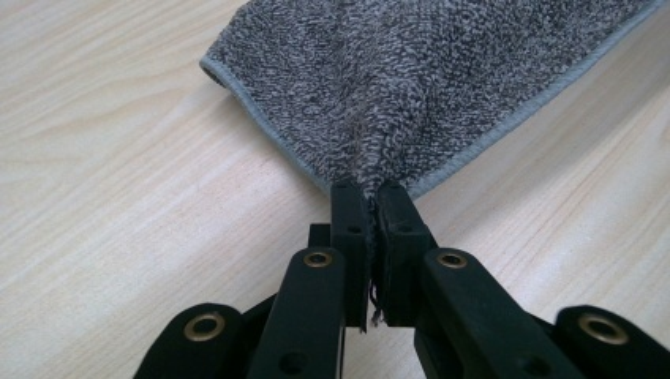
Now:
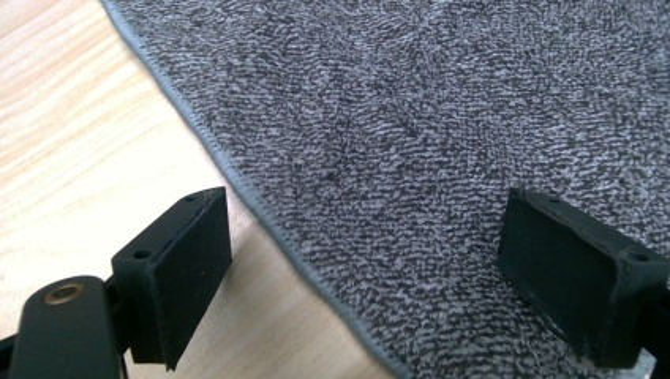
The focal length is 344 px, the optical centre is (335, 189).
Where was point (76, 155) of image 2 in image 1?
[48, 103]
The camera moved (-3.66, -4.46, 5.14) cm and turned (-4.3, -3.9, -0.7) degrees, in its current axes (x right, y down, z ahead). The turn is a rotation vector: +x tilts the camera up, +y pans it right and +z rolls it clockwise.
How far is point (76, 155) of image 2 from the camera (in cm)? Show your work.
Same point in image 1: (48, 103)
Lens distortion: small
Without the rotation = (48, 103) rotated by (4.3, 3.9, 0.7) degrees = (81, 77)
Shift in y = 77 - 155 = -78 px
Pixels from centre = 77 - 189 = -112 px
Depth = (focal length * move down - pixels from centre * move ahead) / shift = (344 * (-4.46) - (-112) * 5.14) / (-78) = (-1534.24 - (-575.68)) / (-78) = -958.56 / (-78) = 12.3 cm
